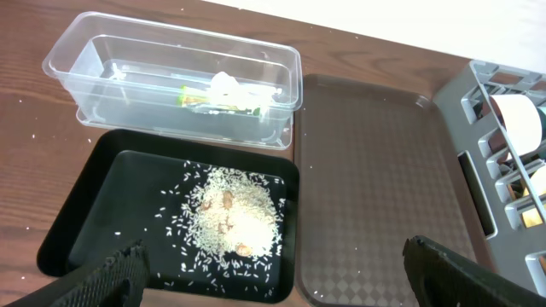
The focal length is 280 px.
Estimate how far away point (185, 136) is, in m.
0.423
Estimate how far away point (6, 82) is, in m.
0.424
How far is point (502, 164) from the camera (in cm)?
42.4
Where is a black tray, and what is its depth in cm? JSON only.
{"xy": [137, 165], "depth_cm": 38.8}
